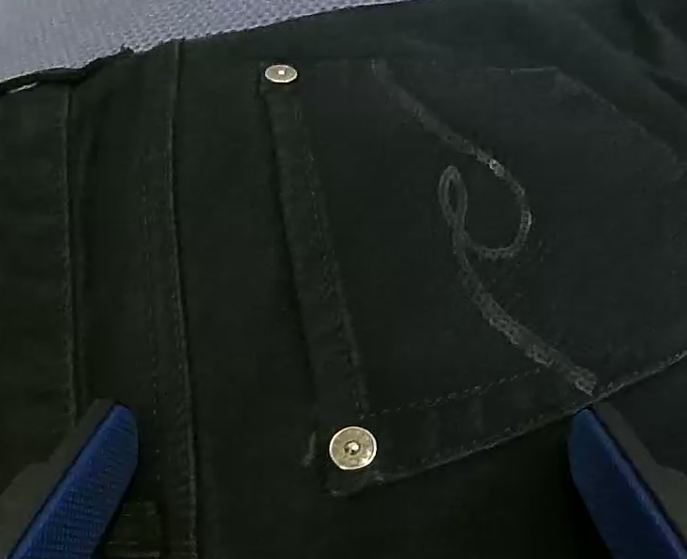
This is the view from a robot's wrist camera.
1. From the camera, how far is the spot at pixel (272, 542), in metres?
About 0.11 m
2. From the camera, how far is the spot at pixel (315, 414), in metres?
About 0.13 m
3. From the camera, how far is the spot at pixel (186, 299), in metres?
About 0.14 m
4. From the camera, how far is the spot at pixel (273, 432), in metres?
About 0.13 m
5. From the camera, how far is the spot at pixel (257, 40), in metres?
About 0.20 m
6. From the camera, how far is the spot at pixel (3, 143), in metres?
About 0.17 m
